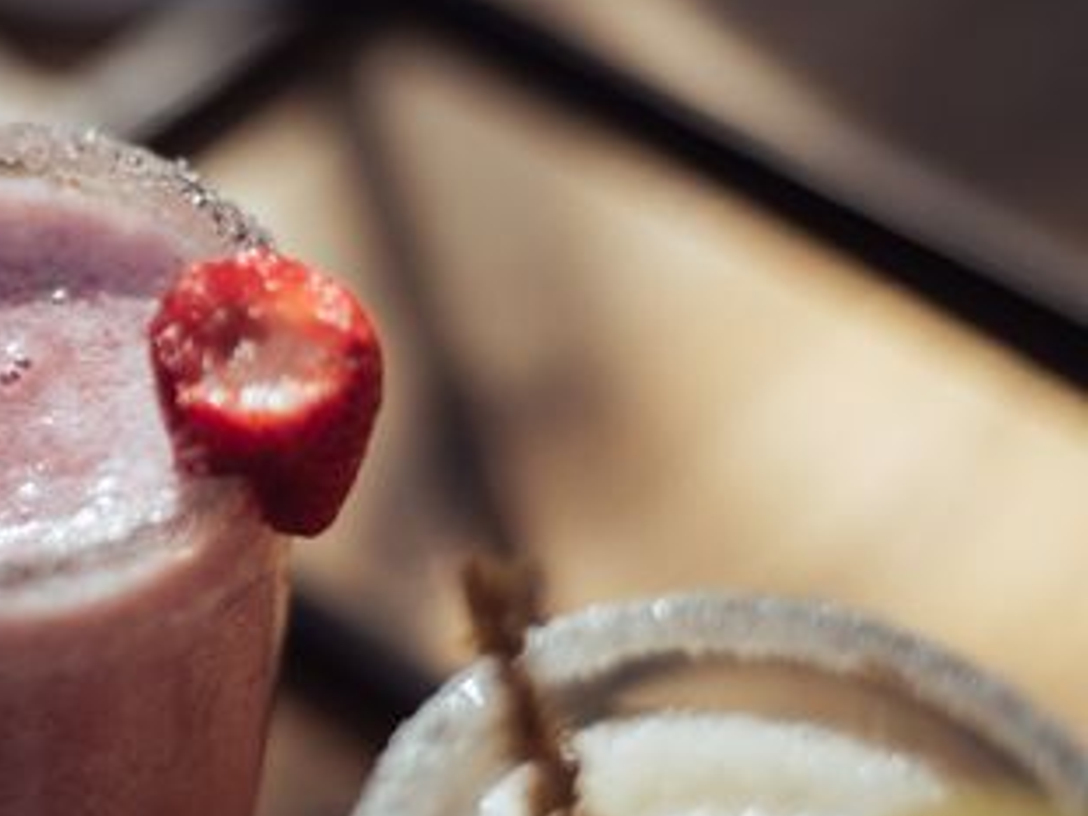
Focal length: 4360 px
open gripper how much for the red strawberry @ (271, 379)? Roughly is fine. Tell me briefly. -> About 25 millimetres.
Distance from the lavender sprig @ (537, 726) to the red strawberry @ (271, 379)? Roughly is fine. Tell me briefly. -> It comes to 49 millimetres.
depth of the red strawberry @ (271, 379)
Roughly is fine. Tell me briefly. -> 487 millimetres or so.
